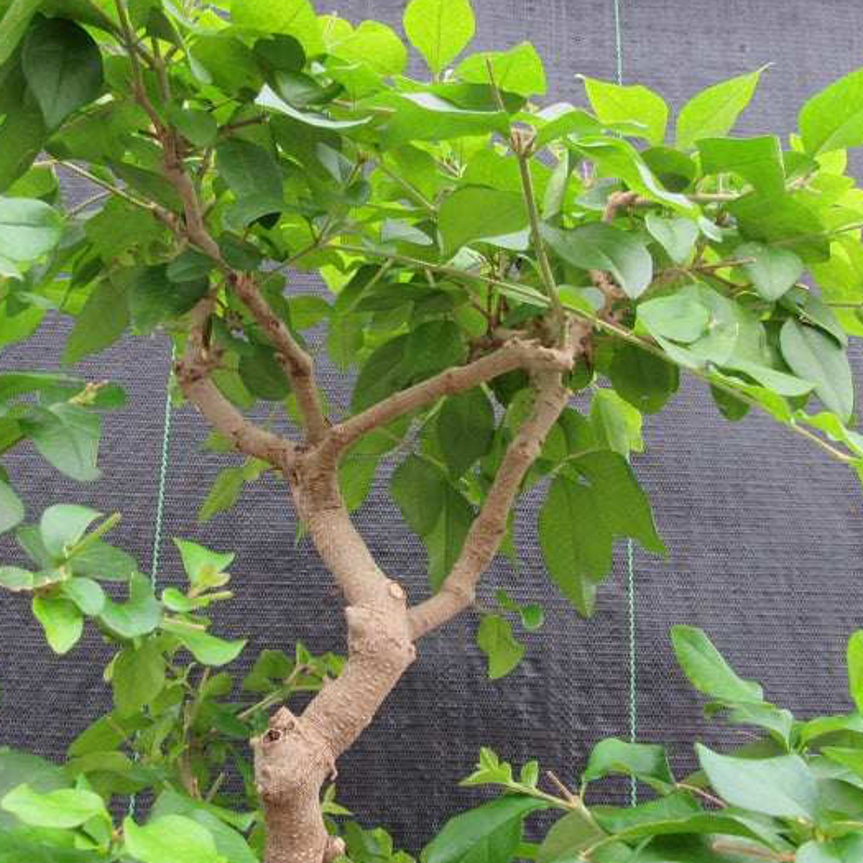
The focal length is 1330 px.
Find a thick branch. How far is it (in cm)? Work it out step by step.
Location: (495, 510)
Endpoints: (419, 635), (561, 375)
Span in pixels = √((561 − 419)² + (635 − 375)²) = 296 px
True span ≈ 9.6 cm
Distance = focal length × true span / span in pixels = 1330 × 9.6 / 296 = 43.1 cm
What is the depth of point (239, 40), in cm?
36.6
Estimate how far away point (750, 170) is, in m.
0.380
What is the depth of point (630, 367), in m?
0.459
